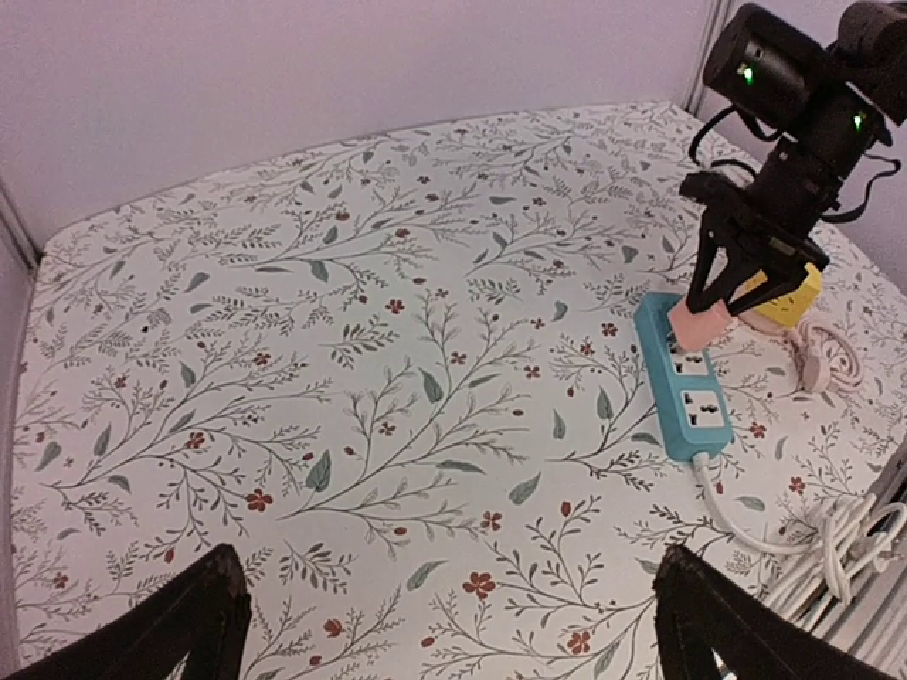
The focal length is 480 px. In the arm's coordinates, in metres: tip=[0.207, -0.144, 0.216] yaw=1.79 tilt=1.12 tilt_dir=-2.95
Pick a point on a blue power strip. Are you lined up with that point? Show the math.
Blue power strip: pixel (695, 421)
Where the gripper would land, going straight down: (427, 637)
Offset right in the image ≈ 0.201 m
Offset up in the image ≈ 0.145 m
Image right, in the arm's axes = (cos(yaw), sin(yaw)) = (cos(1.79), sin(1.79)) = (-0.217, 0.976)
Image up, in the arm's axes = (-sin(yaw), cos(yaw)) = (-0.976, -0.217)
Move = offset right * image right + offset up * image up = 0.201 * (-0.217, 0.976) + 0.145 * (-0.976, -0.217) = (-0.185, 0.165) m
Target = tip + move = (0.207, -0.144) + (-0.185, 0.165) = (0.022, 0.021) m
Length of the move = sqrt((-0.185)^2 + 0.165^2) = 0.248 m
Lined up (within 0.02 m)? 0.248 >= 0.02, so no
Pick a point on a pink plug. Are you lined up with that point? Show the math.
Pink plug: pixel (695, 329)
Where the gripper would land, going straight down: (427, 637)
Offset right in the image ≈ 0.203 m
Offset up in the image ≈ 0.207 m
Image right, in the arm's axes = (cos(yaw), sin(yaw)) = (cos(1.79), sin(1.79)) = (-0.217, 0.976)
Image up, in the arm's axes = (-sin(yaw), cos(yaw)) = (-0.976, -0.217)
Move = offset right * image right + offset up * image up = 0.203 * (-0.217, 0.976) + 0.207 * (-0.976, -0.217) = (-0.246, 0.153) m
Target = tip + move = (0.207, -0.144) + (-0.246, 0.153) = (-0.039, 0.009) m
Length of the move = sqrt((-0.246)^2 + 0.153^2) = 0.290 m
Lined up (within 0.02 m)? 0.290 >= 0.02, so no
